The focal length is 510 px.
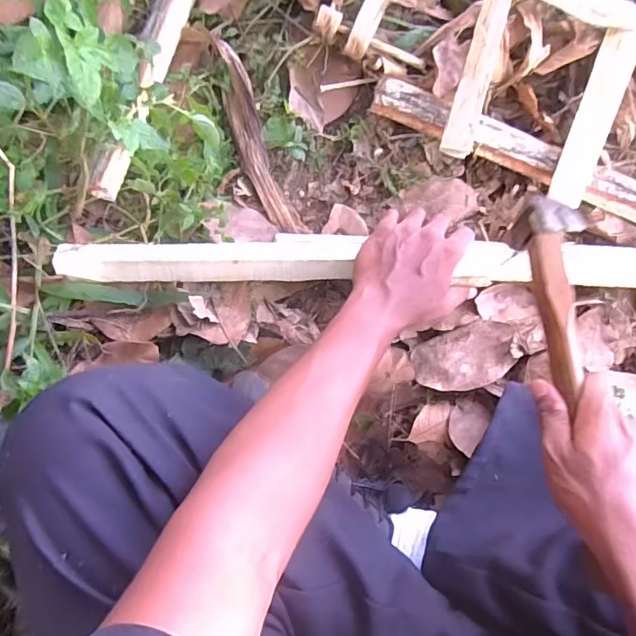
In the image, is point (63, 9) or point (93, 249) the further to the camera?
point (93, 249)

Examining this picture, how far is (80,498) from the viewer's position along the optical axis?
0.290 meters

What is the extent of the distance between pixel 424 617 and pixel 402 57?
52.2 centimetres

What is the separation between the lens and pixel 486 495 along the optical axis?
0.446m

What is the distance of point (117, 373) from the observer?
339 millimetres

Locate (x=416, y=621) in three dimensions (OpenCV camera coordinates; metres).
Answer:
(0.074, 0.229, 0.386)

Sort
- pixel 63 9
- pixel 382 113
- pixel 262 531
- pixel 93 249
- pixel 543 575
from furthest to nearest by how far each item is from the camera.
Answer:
1. pixel 382 113
2. pixel 93 249
3. pixel 543 575
4. pixel 63 9
5. pixel 262 531

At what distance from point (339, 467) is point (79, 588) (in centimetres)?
25.0

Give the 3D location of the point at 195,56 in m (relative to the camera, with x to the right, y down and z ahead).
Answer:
(-0.130, -0.276, 0.542)

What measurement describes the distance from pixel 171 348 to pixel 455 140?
34.2 centimetres

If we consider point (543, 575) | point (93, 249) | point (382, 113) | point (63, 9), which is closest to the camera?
point (63, 9)

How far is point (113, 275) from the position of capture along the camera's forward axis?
49.3 centimetres

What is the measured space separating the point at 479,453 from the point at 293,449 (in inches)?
8.67

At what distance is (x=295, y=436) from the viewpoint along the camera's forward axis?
31.7cm

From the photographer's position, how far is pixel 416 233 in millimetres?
472

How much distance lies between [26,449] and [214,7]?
45.8 centimetres

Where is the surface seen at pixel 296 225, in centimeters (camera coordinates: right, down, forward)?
(-2.3, -9.8, 54.5)

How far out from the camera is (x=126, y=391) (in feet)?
1.065

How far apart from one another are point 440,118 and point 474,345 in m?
0.239

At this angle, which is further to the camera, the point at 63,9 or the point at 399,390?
the point at 399,390

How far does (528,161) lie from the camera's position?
0.536 meters

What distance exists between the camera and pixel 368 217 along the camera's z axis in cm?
55.7

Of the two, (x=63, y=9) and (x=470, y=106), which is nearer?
(x=63, y=9)
